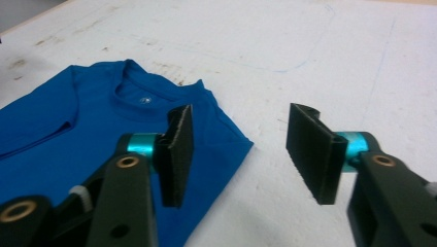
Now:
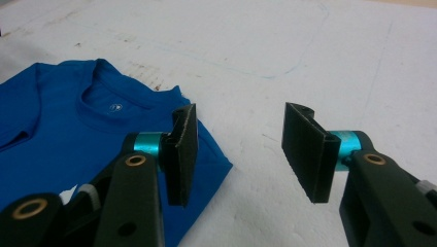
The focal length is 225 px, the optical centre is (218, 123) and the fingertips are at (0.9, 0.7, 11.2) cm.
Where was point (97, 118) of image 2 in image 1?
[130, 110]
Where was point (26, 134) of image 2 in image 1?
[68, 124]
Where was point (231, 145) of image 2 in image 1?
[250, 129]
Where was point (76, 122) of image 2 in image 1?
[111, 114]
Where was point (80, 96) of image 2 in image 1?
[114, 91]
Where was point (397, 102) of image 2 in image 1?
[400, 89]
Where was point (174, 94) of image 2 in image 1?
[197, 87]
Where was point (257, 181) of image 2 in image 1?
[275, 158]
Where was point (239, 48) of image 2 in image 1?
[253, 47]
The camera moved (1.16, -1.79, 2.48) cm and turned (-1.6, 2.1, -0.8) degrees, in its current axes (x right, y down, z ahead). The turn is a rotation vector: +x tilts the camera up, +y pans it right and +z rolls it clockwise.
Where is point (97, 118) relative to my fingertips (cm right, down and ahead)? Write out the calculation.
Match in image 1: (130, 110)
Lens distortion: small
Without the rotation = (130, 110) rotated by (1.6, -2.1, 0.8) degrees = (120, 102)
Shift in x = 120 - 97 = 23 px
Pixels from centre = 120 - 218 = -98 px
Depth = (focal length × move right - pixels from centre × move ahead) / shift = (225 × 1.16 - (-98) × 2.48) / 23 = (261 - (-243.04)) / 23 = 504.04 / 23 = 21.9 cm
Right of the camera ≈ -11.9 cm
Down from the camera ≈ -0.4 cm
From the fingertips = (right, down, depth) - fingertips = (-11.9, -0.4, 21.9) - (0.9, 0.7, 11.2) = (-12.8, -1.1, 10.7) cm
Between the fingers? no
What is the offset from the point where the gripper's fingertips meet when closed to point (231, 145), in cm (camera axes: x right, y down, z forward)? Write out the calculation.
Match in image 1: (250, 129)
Lens distortion: small
Without the rotation = (250, 129) rotated by (1.6, -2.1, 0.8) degrees = (242, 123)
Shift in y = 123 - 145 = -22 px
Pixels from centre = 123 - 123 = 0 px
Depth = (focal length × move down - pixels from centre × move ahead) / shift = (225 × (-1.79) - 0 × 2.48) / (-22) = (-402.75 - 0) / (-22) = -402.75 / (-22) = 18.3 cm
Right of the camera = (x - centre x) × depth / focal length = (231 - 218) × 18.3 / 225 = 1.1 cm
Down from the camera = (y - centre y) × depth / focal length = (145 - 123) × 18.3 / 225 = 1.8 cm
From the fingertips = (right, down, depth) - fingertips = (1.1, 1.8, 18.3) - (0.9, 0.7, 11.2) = (0.2, 1.1, 7.1) cm
Between the fingers? no
